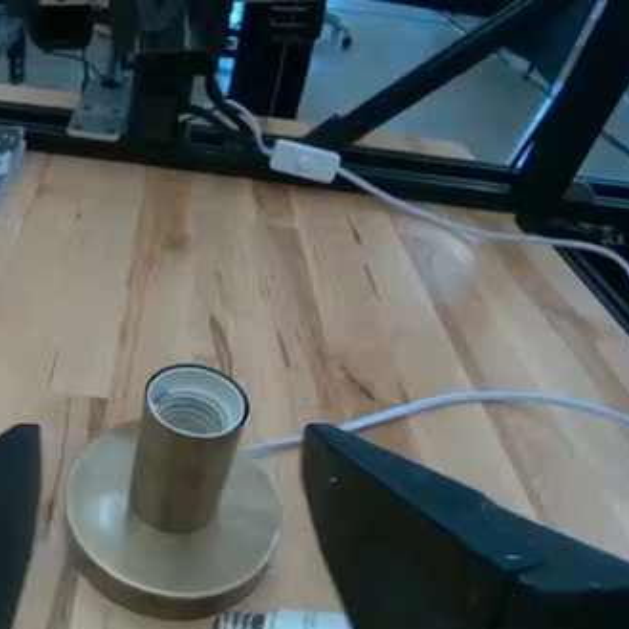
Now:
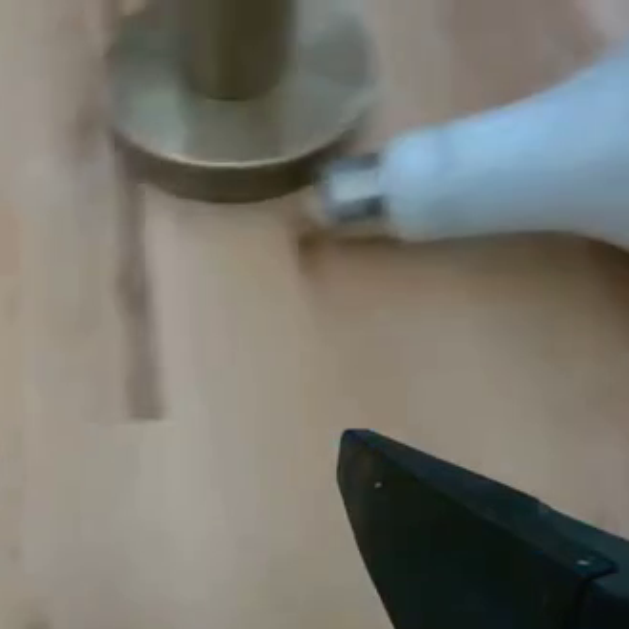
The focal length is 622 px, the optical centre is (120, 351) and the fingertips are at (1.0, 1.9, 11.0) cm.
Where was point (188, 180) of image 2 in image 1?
[114, 587]
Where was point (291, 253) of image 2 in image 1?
out of view
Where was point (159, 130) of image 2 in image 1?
[101, 540]
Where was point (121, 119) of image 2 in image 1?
[74, 518]
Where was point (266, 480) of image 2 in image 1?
out of view
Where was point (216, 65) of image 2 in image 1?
[155, 502]
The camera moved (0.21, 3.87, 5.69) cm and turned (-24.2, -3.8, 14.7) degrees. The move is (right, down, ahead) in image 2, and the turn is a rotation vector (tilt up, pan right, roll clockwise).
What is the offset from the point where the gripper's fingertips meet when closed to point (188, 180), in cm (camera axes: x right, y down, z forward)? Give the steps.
In image 1: (114, 587)
Lens distortion: small
Corrected for the turn = (114, 587) rotated by (24.2, 3.8, -14.7) degrees = (178, 306)
Parallax in y = 306 - 180 = 126 px
Pixels from centre = 306 - 351 = -45 px
Depth = (focal length * move down - pixels from centre * move ahead) / parallax = (622 * 3.87 - (-45) * 5.69) / 126 = (2407.14 - (-256.05)) / 126 = 2663.19 / 126 = 21.1 cm
Right of the camera = (x - centre x) * depth / focal length = (188 - 120) * 21.1 / 622 = 2.3 cm
Down from the camera = (y - centre y) * depth / focal length = (180 - 351) * 21.1 / 622 = -5.8 cm
Offset = (right, down, depth) - fingertips = (2.3, -5.8, 21.1) - (1.0, 1.9, 11.0) = (1.3, -7.7, 10.1) cm
Is that point where the fingertips would close? no
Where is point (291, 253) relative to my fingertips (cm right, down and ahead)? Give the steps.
In image 1: out of view, so can't triangulate
Depth by eye: about 20.1 cm
Right of the camera = (x - centre x) * depth / focal length = (291 - 120) * 20.1 / 622 = 5.5 cm
Down from the camera = (y - centre y) * depth / focal length = (253 - 351) * 20.1 / 622 = -3.2 cm
Offset = (right, down, depth) - fingertips = (5.5, -3.2, 20.1) - (1.0, 1.9, 11.0) = (4.5, -5.1, 9.1) cm
Is that point where the fingertips would close? no
